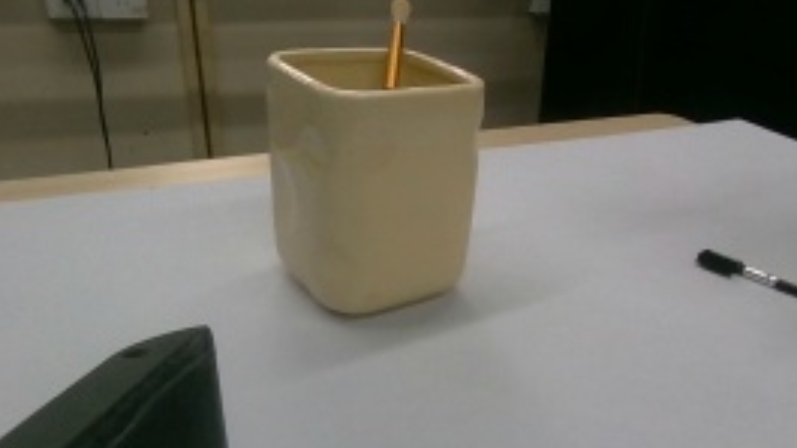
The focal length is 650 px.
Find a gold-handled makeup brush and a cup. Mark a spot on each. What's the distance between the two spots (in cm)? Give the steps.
Gold-handled makeup brush: pixel (401, 7), depth ≈ 33.1 cm
Cup: pixel (374, 148), depth ≈ 27.0 cm
Difference across the image ≈ 8.7 cm
Depth difference = 33.1 − 27.0 = 6.1 cm
Distance = √(difference across the image² + depth difference²) = √(8.7² + 6.1²) = 10.6 cm
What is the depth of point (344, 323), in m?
0.32
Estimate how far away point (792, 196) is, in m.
0.53
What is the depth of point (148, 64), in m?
1.34
